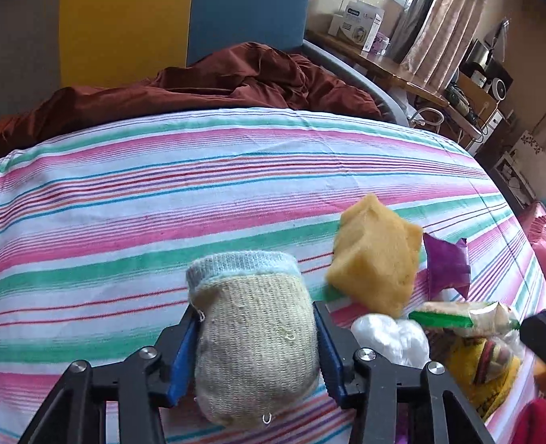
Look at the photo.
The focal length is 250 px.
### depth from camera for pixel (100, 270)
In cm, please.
Looks like 11 cm.

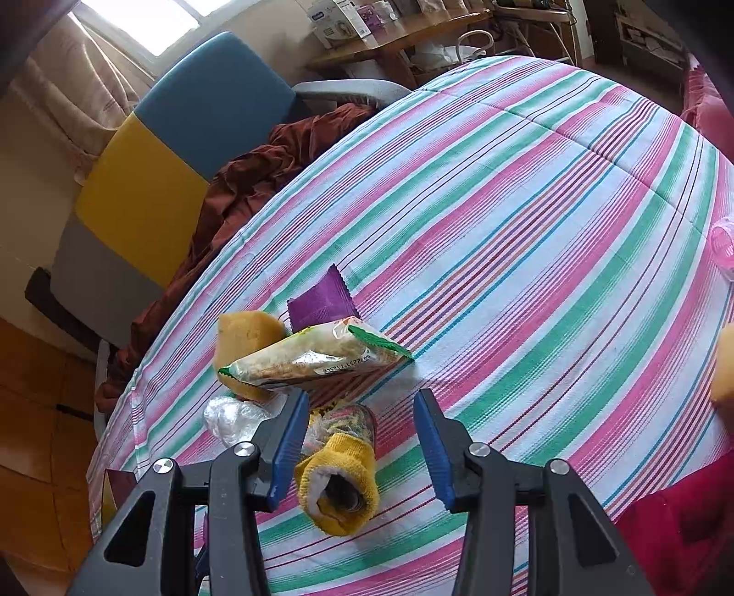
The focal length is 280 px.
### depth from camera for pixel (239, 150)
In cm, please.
Looks like 65 cm.

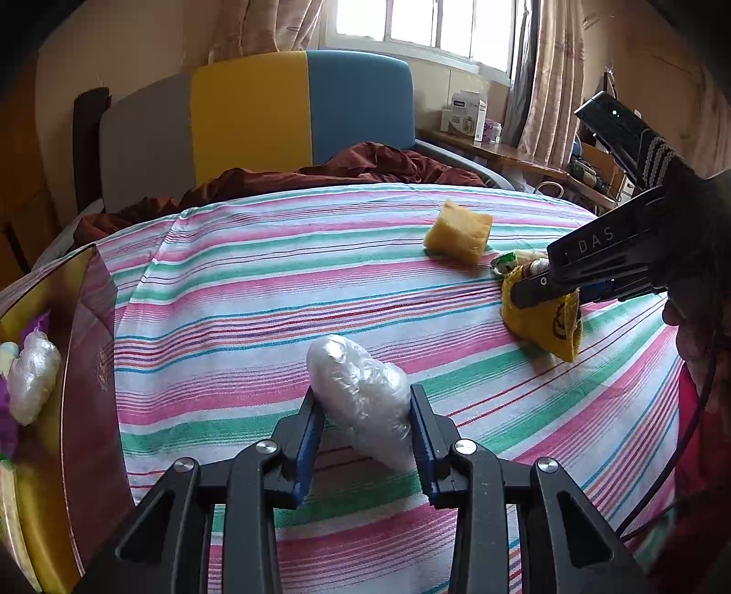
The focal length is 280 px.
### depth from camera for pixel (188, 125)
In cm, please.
Looks like 57 cm.

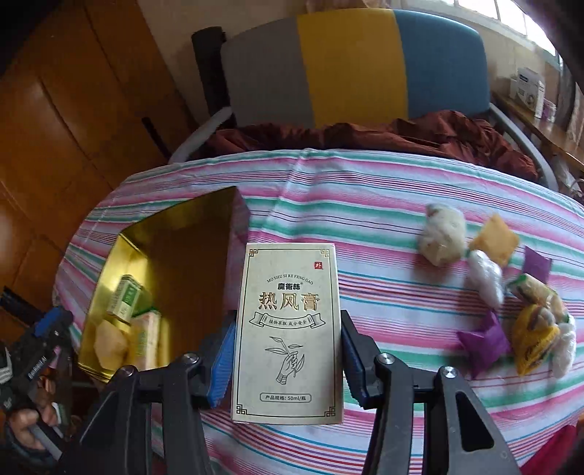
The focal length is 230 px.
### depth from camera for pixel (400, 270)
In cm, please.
Looks like 23 cm.

